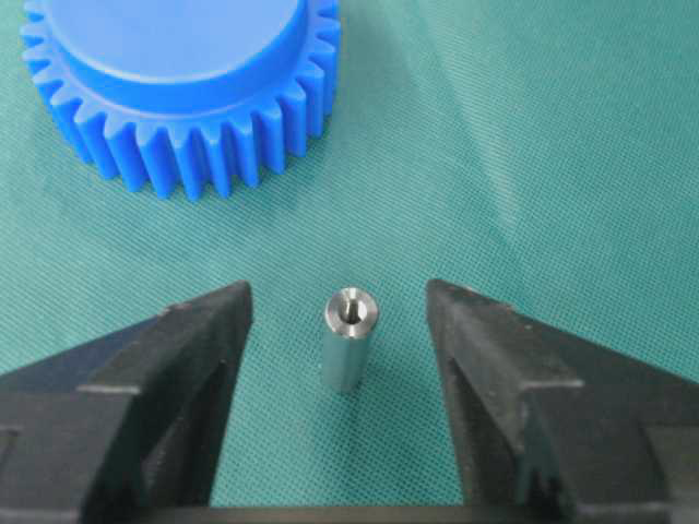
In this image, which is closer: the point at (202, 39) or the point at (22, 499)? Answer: The point at (22, 499).
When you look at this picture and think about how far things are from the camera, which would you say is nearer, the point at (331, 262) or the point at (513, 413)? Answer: The point at (513, 413).
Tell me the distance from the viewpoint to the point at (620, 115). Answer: 22.8 centimeters.
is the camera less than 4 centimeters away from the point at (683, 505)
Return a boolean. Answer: False
